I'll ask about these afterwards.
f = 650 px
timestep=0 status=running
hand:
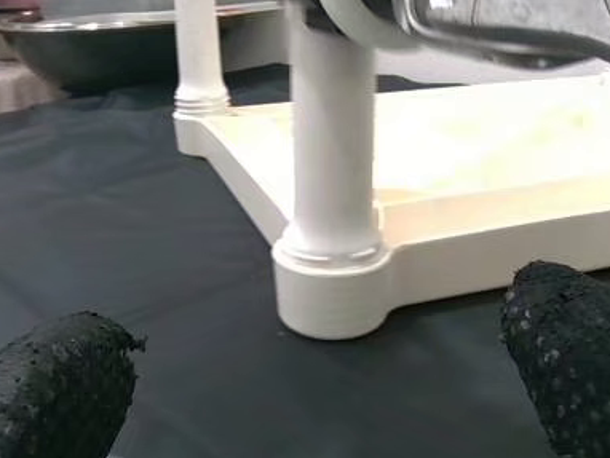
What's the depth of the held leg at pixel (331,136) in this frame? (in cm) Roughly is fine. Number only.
23
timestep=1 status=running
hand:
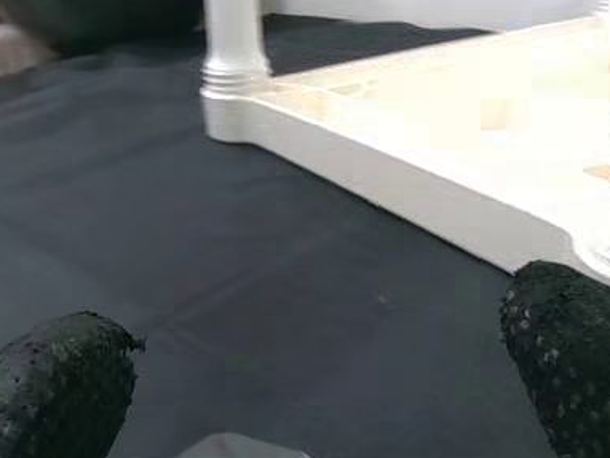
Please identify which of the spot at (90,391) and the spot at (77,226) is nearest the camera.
spot at (90,391)
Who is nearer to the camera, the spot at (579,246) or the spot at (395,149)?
spot at (579,246)
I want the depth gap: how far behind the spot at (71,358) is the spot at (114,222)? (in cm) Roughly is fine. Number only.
26
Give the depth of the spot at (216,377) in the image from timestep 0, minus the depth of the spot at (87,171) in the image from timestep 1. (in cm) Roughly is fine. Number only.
-17
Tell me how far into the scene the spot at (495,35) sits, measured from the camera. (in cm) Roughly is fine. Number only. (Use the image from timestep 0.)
17
